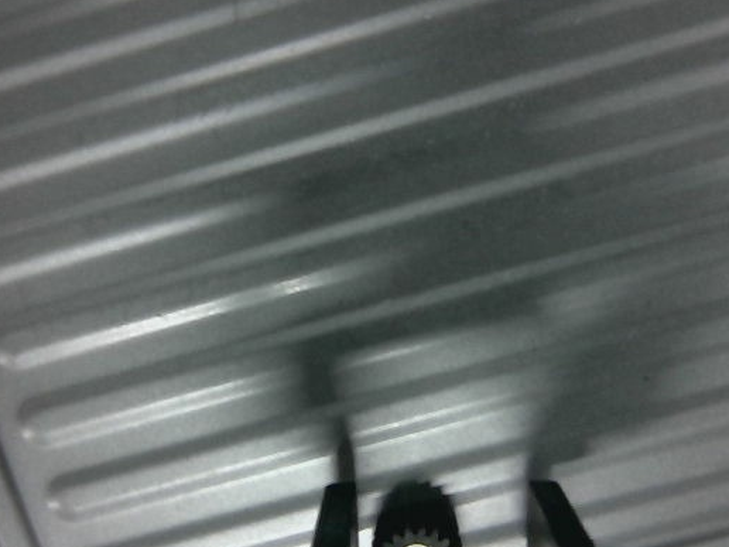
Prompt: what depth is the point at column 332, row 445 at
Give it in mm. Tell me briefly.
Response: Maybe 154 millimetres.

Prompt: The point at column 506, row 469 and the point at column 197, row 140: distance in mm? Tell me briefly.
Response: Around 104 millimetres, point to point.

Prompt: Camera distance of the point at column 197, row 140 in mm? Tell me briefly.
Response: Looks like 146 millimetres.

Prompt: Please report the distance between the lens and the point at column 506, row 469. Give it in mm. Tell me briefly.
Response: Around 153 millimetres.

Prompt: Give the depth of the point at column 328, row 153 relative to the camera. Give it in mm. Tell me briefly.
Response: 145 millimetres or so.

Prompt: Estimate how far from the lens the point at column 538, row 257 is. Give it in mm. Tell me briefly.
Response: The point at column 538, row 257 sits about 146 millimetres away.

